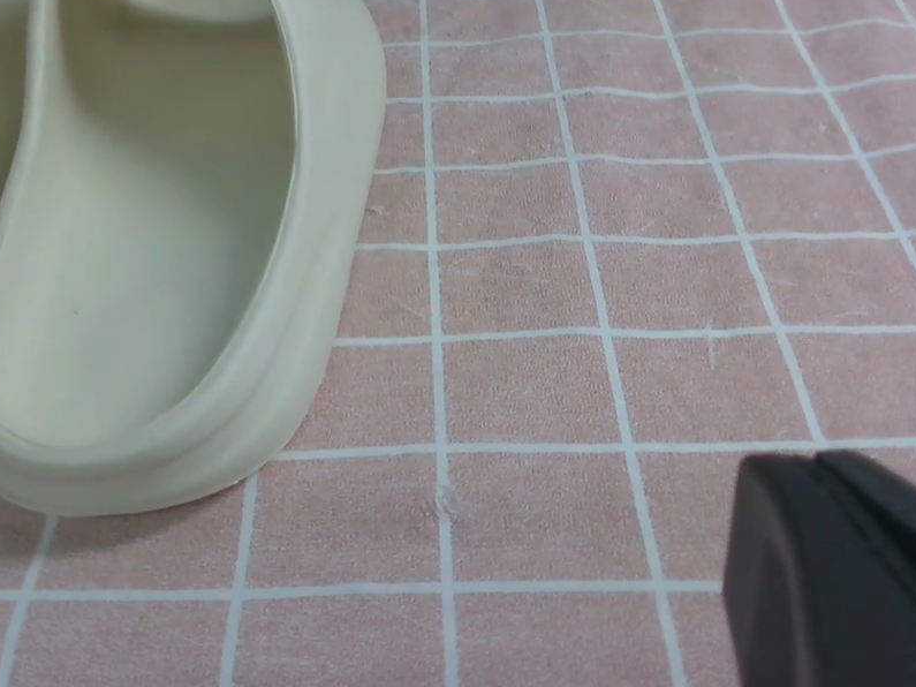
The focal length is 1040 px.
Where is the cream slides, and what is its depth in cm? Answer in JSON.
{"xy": [151, 204], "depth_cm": 32.1}
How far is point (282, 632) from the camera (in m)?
0.237
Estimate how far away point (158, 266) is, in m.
0.301
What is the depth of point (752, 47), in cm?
40.3
